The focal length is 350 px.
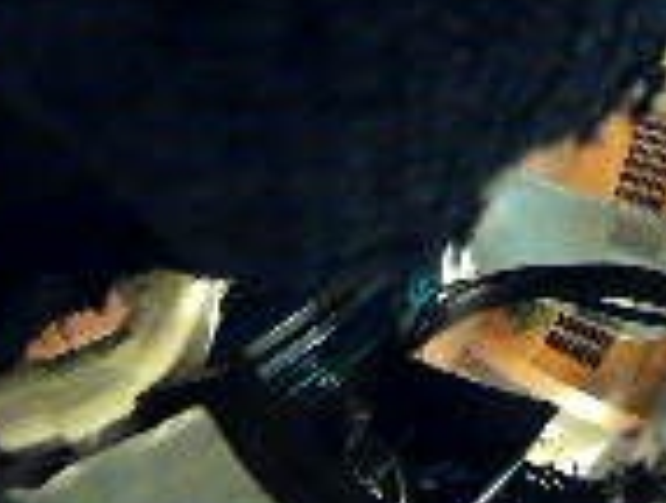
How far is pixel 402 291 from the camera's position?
308 millimetres

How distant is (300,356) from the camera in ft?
0.836

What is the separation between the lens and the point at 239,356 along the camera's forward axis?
21.2cm

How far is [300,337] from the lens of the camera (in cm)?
24.0

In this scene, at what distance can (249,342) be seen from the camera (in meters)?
0.211
